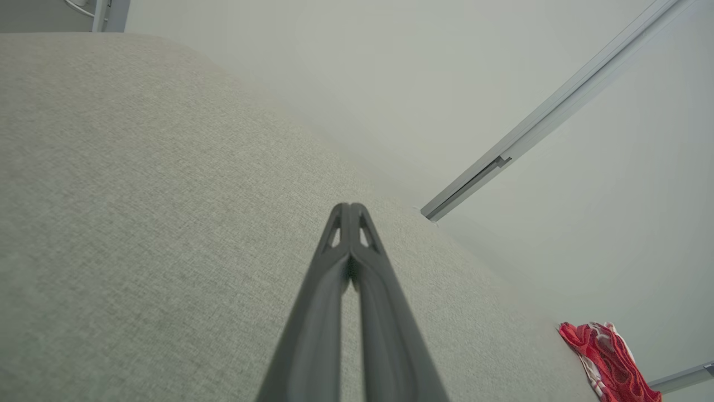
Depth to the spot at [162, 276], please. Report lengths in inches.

Close to 6 in.

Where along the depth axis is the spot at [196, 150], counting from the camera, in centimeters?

About 25 cm from the camera.

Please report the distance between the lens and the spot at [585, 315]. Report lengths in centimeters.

The depth is 86 cm.

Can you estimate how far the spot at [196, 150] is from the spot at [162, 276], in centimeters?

The distance is about 13 cm.

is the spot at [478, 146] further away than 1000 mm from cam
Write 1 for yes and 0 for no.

0

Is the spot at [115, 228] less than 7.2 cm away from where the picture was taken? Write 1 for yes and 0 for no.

0

